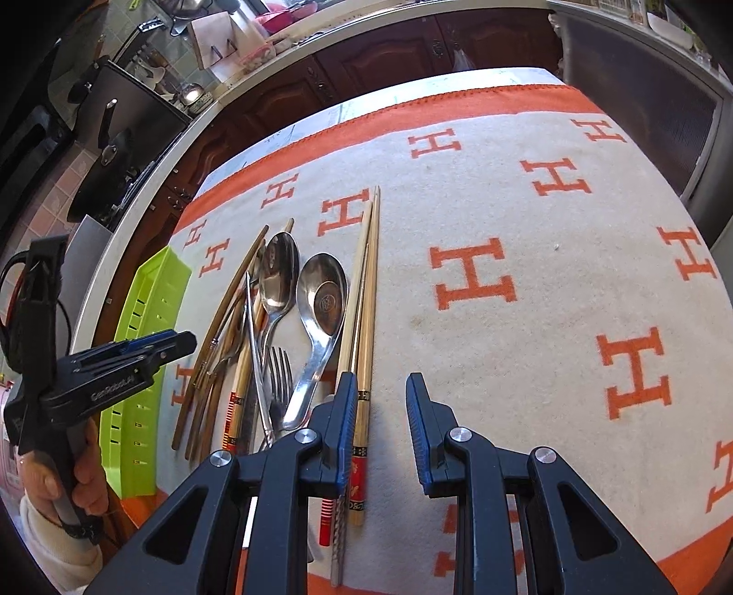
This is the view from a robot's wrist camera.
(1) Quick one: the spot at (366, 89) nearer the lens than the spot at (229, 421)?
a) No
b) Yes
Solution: a
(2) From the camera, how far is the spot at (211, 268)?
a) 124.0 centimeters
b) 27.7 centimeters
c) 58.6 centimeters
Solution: b
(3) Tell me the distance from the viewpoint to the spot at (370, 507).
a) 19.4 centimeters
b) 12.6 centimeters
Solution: b
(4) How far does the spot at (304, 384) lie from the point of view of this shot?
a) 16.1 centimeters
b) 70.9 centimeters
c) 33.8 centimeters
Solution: a
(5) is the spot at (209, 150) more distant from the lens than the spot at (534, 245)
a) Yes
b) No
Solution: a
